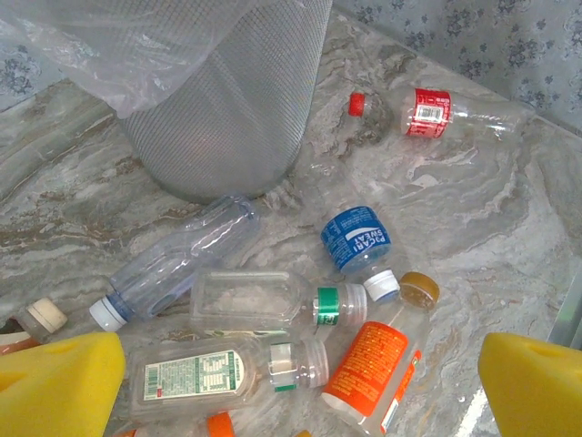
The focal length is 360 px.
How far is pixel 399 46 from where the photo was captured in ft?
1.998

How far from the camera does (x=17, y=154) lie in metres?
0.449

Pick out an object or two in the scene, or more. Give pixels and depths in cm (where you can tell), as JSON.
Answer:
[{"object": "bin", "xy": [227, 109], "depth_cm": 29.6}, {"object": "blue-labelled bottle", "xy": [356, 238], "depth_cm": 34.6}, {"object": "green-banded clear bottle", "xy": [259, 300]}]

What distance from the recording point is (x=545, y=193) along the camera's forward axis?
469mm

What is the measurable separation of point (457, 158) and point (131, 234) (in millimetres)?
430

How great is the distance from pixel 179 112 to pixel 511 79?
1.908 feet

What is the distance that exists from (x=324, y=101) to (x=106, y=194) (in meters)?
0.324

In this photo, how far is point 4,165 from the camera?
44.0cm

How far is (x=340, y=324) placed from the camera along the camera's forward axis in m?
0.337

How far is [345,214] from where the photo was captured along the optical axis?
360 millimetres

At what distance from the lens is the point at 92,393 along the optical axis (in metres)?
0.082

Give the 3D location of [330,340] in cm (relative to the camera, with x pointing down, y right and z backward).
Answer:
(12.2, 3.5, -35.9)

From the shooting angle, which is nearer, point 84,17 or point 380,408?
point 84,17

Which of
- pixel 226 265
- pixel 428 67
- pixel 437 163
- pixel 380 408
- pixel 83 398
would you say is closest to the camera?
pixel 83 398

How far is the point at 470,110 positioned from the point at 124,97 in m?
0.452

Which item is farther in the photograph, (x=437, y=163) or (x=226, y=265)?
(x=437, y=163)

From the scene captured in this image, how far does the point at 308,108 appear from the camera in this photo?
396mm

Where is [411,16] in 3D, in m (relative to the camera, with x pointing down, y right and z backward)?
(-0.370, 0.213, -0.647)
